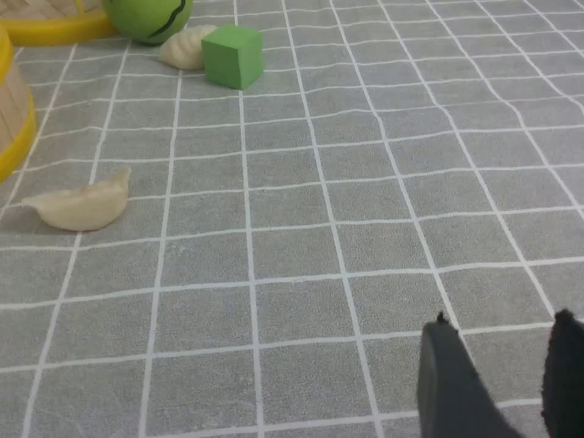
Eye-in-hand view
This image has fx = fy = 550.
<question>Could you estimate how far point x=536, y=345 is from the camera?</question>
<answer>~26.3 centimeters</answer>
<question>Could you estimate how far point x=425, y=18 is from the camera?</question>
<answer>~54.5 centimeters</answer>
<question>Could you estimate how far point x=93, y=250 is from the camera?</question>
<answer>~31.4 centimeters</answer>
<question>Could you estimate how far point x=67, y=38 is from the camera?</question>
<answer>~51.5 centimeters</answer>
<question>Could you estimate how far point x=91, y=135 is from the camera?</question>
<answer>~40.2 centimeters</answer>
